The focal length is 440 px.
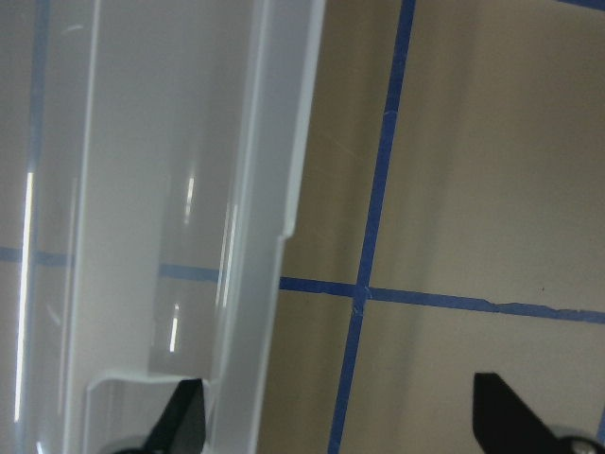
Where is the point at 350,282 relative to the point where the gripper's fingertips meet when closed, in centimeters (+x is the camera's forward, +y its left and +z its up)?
(17.7, -2.3, 1.5)

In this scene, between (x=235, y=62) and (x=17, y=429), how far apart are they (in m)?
0.315

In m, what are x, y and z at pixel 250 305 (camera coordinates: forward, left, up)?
(0.332, 0.040, -0.060)

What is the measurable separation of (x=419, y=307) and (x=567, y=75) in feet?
0.682

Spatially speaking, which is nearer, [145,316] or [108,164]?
[108,164]

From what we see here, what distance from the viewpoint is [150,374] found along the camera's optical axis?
332 millimetres

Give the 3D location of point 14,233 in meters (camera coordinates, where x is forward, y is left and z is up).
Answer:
(0.304, 0.201, -0.004)

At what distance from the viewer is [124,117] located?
0.983 feet

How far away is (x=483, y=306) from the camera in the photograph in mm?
352

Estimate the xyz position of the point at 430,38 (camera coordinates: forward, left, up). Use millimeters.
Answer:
(313, -90, 134)

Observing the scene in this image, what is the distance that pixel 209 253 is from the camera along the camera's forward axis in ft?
1.055

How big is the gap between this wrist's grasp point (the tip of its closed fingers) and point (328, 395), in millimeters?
205

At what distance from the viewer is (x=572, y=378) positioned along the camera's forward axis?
0.372 meters

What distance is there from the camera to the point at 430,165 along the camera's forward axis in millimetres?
328

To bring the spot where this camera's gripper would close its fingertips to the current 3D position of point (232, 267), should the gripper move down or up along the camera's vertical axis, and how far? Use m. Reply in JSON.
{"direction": "up", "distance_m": 0.028}

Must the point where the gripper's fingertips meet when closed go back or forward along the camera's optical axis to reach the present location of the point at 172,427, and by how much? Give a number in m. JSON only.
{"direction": "back", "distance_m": 0.045}

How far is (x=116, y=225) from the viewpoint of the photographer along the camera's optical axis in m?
0.311

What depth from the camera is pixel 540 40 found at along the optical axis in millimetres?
321

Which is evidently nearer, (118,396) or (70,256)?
(70,256)

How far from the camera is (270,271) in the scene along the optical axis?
0.329m

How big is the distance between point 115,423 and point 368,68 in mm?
324

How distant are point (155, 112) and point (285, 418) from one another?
252mm

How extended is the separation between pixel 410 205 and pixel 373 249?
4.3 centimetres

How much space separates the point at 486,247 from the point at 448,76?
133 millimetres
